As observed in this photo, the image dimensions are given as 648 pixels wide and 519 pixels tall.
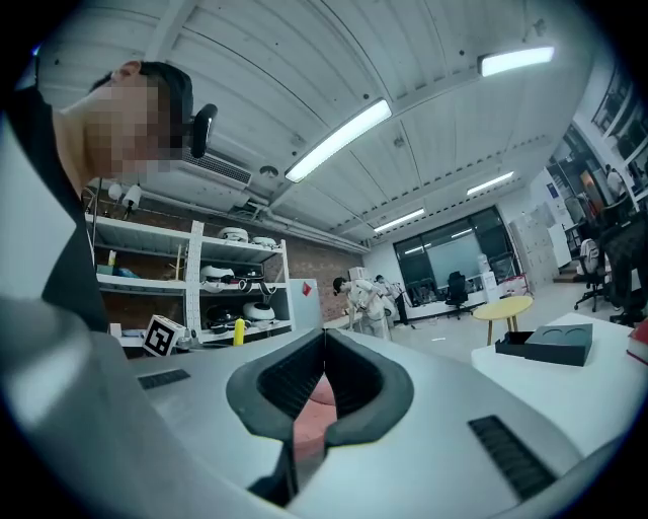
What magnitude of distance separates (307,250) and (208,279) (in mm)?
2226

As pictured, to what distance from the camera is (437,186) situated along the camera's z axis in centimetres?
250.6

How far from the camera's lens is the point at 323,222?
3640mm

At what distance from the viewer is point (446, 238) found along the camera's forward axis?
3.98m

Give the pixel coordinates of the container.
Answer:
(554, 345)

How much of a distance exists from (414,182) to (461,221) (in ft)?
8.69

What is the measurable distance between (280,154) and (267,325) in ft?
6.46

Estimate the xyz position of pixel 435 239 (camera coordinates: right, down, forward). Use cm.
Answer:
(344.0, -44.3, 416.6)

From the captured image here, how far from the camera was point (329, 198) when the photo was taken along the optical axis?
2.69m

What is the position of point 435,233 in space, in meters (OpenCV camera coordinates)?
(3.461, -0.636, 4.180)

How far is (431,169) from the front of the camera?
7.373ft

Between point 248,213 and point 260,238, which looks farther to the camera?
point 248,213

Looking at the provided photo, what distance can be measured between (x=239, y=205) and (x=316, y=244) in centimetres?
205.9

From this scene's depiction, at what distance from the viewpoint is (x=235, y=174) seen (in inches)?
60.08

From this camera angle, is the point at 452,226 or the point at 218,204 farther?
the point at 452,226

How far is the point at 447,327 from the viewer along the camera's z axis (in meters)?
2.65

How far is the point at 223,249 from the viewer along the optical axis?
58.19 inches
